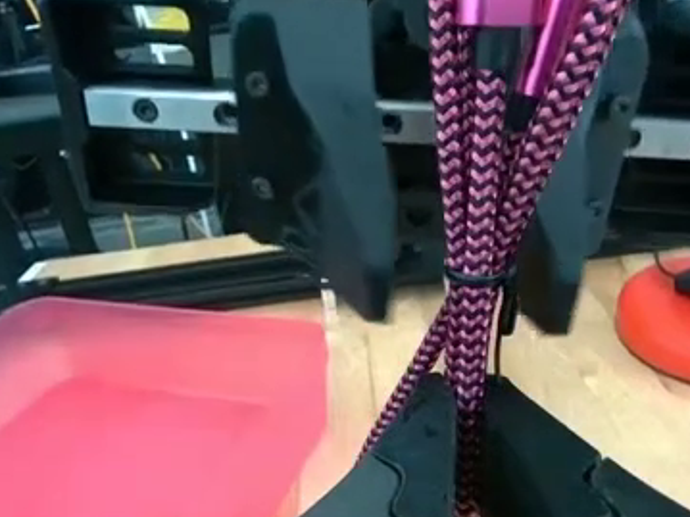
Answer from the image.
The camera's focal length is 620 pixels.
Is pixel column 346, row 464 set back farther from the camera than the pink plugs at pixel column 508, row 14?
Yep

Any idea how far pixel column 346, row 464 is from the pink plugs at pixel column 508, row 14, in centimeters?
32.5 centimeters

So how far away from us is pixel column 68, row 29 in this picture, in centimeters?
15.2 centimeters

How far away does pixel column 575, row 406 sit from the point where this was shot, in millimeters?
379 millimeters

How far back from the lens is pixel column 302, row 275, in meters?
0.573 meters

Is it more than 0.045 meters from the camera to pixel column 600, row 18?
Yep

